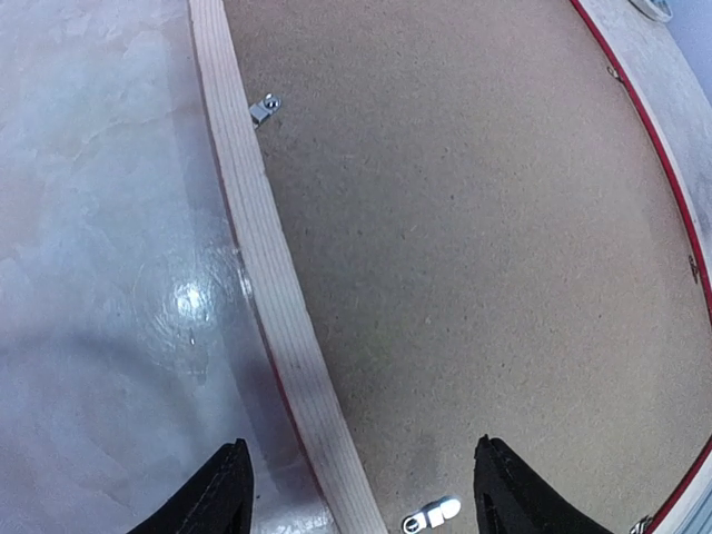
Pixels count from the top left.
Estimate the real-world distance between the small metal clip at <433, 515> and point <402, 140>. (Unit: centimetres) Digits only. 15.5
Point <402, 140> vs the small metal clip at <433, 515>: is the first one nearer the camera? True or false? false
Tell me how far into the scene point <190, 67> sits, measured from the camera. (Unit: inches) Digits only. 6.0
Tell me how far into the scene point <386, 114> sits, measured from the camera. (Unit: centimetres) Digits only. 16.2
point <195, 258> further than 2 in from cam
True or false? true
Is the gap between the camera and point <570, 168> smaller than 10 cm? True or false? false
